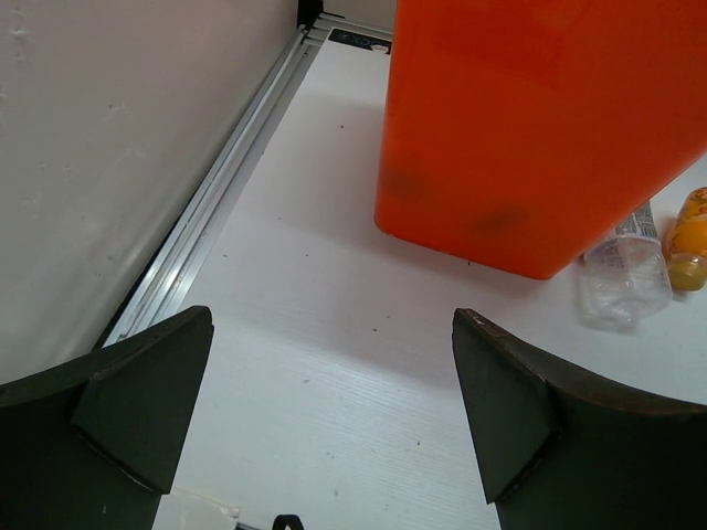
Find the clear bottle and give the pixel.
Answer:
[624,276]

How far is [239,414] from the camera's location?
1.362ft

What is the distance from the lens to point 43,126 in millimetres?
315

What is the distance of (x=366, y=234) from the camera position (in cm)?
51.9

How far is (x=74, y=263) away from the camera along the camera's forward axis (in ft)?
1.33

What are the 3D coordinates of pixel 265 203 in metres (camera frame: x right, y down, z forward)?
(-0.097, -0.080, 0.532)

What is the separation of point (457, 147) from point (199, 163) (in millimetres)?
367

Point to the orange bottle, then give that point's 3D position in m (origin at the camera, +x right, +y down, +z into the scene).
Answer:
(687, 237), at (0.385, -0.035, 0.482)

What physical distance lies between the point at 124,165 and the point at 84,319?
0.17 metres

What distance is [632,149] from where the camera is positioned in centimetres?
31.5

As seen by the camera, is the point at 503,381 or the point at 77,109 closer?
the point at 503,381

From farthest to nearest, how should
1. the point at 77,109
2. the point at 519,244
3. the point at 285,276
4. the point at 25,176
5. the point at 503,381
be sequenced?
the point at 285,276 > the point at 519,244 > the point at 77,109 > the point at 25,176 > the point at 503,381

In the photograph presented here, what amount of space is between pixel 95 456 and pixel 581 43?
0.31m

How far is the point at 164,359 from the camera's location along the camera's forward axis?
11.3cm

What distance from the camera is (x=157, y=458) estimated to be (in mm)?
109

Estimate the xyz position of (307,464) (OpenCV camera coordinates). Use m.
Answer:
(-0.034, 0.180, 0.398)

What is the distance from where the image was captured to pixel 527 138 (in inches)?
13.13

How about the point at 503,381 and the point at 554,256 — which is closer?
the point at 503,381

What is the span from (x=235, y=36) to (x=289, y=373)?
42.8cm
